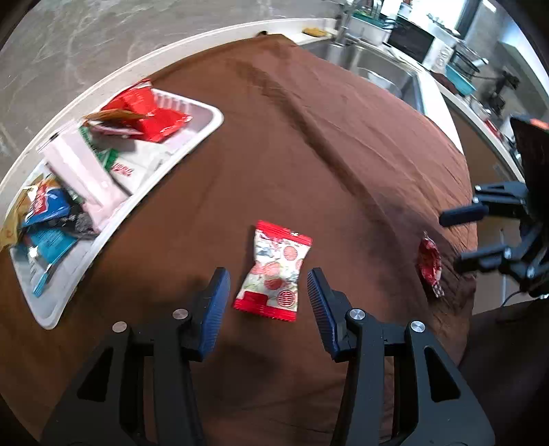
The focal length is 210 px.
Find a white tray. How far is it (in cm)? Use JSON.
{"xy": [192, 146], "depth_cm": 19.9}
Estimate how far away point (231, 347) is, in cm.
14.3
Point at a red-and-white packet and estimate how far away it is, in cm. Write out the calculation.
Location: (273, 271)
Edges: (263, 316), (286, 227)
Span in the image = √((286 - 263)² + (316 - 227)²) = 92 px
Physical span ≈ 7.8 cm
Depth = focal length · physical span / span in the image = 210 · 7.8 / 92 = 17.8 cm
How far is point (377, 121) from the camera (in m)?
0.307
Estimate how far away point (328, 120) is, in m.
0.272
